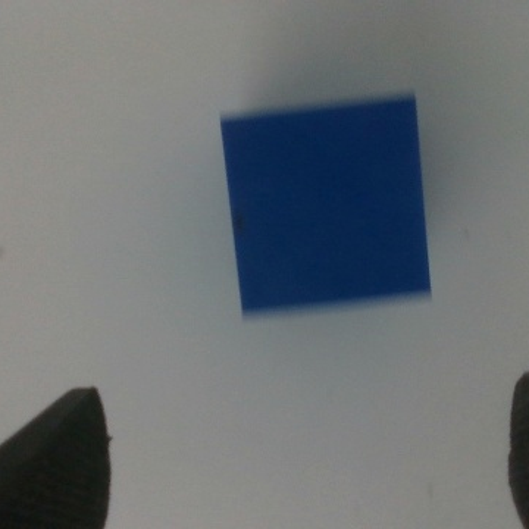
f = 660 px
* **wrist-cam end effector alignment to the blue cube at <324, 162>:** 0.004 m right, 0.036 m up.
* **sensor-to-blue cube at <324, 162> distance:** 0.169 m.
